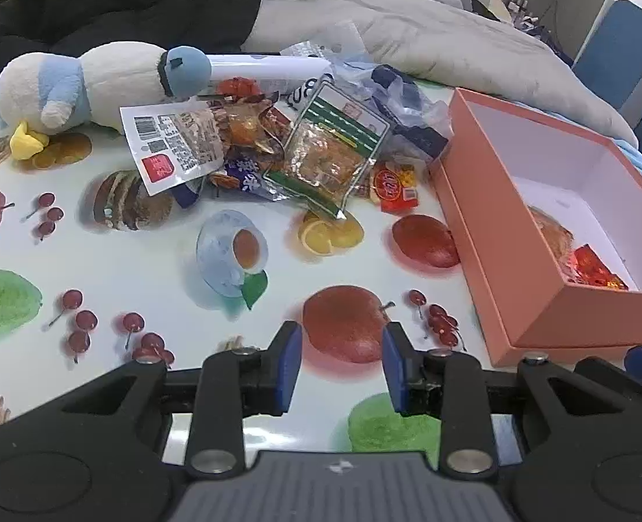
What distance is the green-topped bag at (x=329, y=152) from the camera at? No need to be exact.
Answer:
48 centimeters
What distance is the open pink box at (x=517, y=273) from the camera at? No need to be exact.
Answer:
36 centimeters
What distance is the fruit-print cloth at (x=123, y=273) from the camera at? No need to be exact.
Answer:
35 centimeters
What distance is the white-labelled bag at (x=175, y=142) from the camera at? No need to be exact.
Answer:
41 centimeters
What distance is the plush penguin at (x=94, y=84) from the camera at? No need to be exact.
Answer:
40 centimeters
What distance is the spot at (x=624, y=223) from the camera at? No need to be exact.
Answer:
53 centimeters
